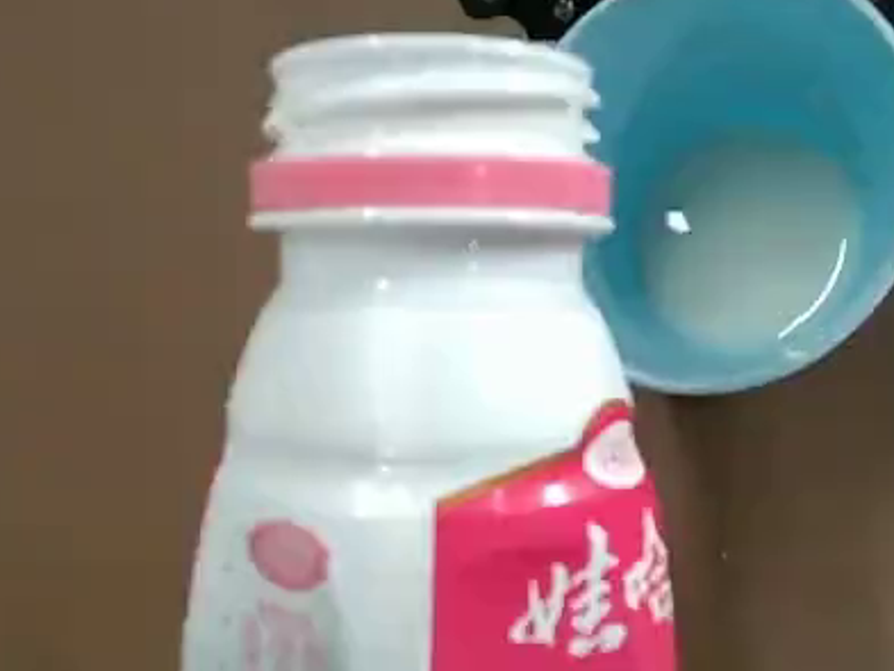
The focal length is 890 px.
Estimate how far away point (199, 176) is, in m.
0.299
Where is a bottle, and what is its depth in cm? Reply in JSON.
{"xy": [426, 556], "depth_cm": 8.3}
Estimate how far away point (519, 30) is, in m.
0.256
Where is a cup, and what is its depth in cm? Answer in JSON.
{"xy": [756, 203], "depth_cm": 22.5}
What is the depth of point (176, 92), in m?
0.302
